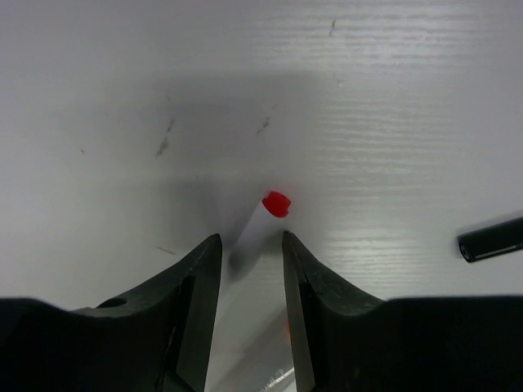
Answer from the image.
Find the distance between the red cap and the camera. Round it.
6 inches
